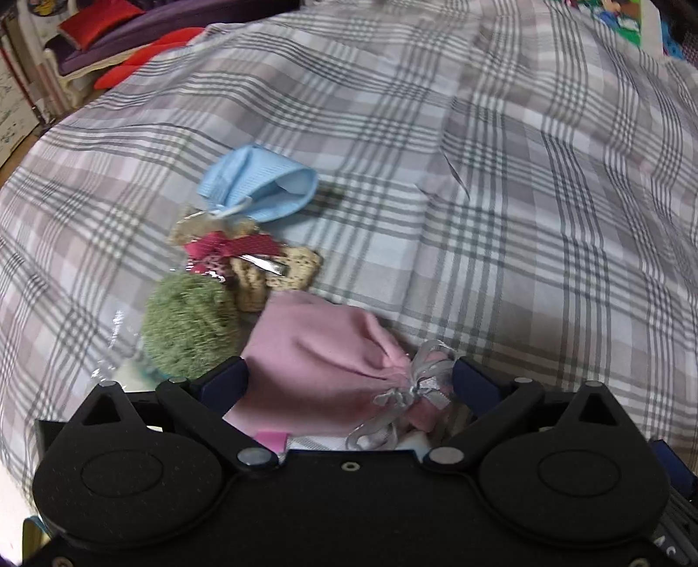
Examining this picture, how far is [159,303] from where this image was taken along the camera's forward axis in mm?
152

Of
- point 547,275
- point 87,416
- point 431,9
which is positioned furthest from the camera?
point 431,9

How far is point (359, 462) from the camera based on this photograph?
0.060m

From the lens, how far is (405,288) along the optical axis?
0.203 m

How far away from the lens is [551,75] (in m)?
0.276

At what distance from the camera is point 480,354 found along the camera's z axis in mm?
180

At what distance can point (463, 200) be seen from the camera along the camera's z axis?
23.2cm

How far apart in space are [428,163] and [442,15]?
14.02 inches

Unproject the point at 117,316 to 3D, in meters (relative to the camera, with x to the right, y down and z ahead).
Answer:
(-0.187, 0.024, 0.209)

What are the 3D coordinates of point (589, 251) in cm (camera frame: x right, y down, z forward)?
(18.8, -2.7, 20.9)

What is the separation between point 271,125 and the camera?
0.284 m

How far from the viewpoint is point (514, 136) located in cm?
28.5

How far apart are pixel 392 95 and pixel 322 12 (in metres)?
0.205

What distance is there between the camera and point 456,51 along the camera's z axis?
298mm

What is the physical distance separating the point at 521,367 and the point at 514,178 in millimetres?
164

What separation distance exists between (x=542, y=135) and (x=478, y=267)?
0.755 feet

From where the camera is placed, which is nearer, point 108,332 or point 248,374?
point 248,374

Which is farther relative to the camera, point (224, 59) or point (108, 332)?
point (224, 59)

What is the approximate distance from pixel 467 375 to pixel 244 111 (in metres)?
0.296

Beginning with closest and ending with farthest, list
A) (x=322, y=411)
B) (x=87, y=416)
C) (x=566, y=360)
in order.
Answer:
(x=87, y=416), (x=322, y=411), (x=566, y=360)

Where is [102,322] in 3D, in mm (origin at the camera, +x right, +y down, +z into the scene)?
(-203, 30, 207)

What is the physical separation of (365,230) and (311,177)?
2.07 inches

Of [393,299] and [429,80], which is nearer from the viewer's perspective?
[393,299]
